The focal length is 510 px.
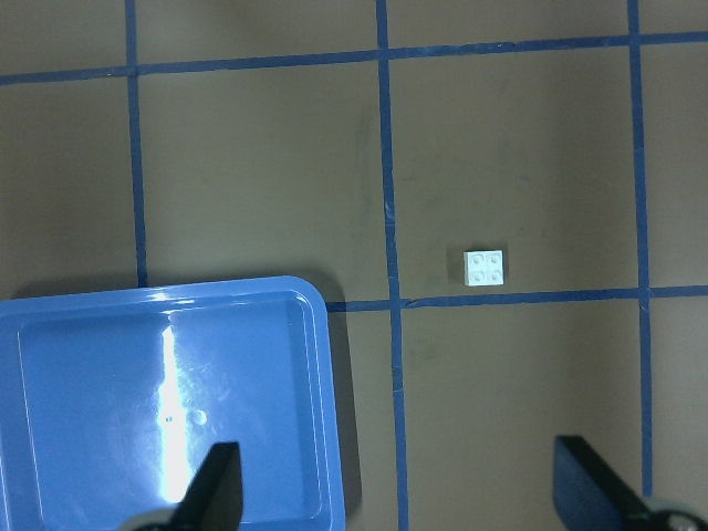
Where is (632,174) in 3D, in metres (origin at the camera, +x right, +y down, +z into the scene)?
(0.261, -0.086, 0.486)

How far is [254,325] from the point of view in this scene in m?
0.502

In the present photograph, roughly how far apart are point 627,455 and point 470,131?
348 mm

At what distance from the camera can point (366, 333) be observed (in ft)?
1.639

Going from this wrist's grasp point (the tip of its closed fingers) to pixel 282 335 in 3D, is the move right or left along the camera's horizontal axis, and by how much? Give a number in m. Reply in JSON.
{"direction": "left", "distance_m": 0.084}

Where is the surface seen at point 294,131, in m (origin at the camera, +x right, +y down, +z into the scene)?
(-0.059, -0.129, 0.493)

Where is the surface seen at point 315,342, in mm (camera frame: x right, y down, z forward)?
(-37, 71, 472)

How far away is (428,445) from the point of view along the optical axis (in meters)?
0.502

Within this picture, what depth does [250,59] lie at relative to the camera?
49.2 cm

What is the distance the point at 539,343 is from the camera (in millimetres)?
495

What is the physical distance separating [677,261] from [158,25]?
54.4 cm

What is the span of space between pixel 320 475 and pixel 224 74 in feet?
1.309

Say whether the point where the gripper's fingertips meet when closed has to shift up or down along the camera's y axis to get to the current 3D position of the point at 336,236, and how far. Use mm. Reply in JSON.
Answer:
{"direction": "up", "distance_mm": 86}

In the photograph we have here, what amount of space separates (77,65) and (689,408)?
678 millimetres

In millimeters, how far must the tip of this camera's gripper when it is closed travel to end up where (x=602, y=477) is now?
61

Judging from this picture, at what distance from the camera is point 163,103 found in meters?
0.496

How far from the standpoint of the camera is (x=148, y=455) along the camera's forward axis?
51.0 cm

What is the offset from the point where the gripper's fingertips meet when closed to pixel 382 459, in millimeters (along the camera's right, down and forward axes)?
(14, 133, 344)

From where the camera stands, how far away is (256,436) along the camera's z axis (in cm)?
50.6

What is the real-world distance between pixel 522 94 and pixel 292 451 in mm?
409

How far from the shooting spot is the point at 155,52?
0.494m

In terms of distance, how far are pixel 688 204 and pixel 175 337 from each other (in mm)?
509
